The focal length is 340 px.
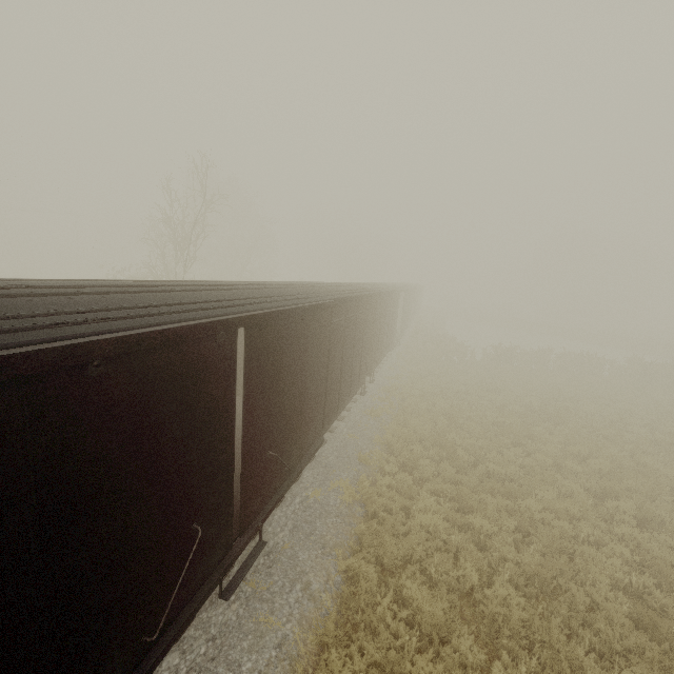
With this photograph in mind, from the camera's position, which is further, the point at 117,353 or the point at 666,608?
the point at 666,608

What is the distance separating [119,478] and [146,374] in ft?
3.04

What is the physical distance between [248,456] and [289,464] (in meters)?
1.88

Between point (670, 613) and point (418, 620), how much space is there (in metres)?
4.88

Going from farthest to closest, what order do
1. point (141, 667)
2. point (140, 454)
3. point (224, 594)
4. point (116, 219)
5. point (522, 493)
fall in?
point (116, 219)
point (522, 493)
point (224, 594)
point (141, 667)
point (140, 454)

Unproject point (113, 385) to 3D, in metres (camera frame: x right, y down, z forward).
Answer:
(-1.86, 0.41, 2.79)

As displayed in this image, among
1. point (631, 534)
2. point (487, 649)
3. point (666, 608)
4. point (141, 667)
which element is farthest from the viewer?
point (631, 534)

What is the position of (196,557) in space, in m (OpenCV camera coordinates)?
(-1.75, 2.75, 4.20)

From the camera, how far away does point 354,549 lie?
7340mm

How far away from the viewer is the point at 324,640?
5391 millimetres

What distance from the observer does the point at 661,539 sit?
8.11 metres

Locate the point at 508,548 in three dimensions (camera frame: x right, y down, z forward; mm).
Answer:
(3882, 4790, 7645)

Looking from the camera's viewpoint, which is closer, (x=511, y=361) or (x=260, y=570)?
(x=260, y=570)

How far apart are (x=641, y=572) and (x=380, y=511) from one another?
5727mm

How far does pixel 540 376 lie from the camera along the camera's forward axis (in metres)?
22.2

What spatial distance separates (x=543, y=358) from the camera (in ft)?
83.2

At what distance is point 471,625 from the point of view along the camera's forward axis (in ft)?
20.1

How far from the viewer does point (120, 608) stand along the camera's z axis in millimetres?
3160

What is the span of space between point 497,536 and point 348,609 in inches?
155

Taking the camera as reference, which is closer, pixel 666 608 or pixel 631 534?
pixel 666 608

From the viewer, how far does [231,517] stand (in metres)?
4.89

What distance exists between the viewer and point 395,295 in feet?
63.8

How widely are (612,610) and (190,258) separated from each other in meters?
19.8
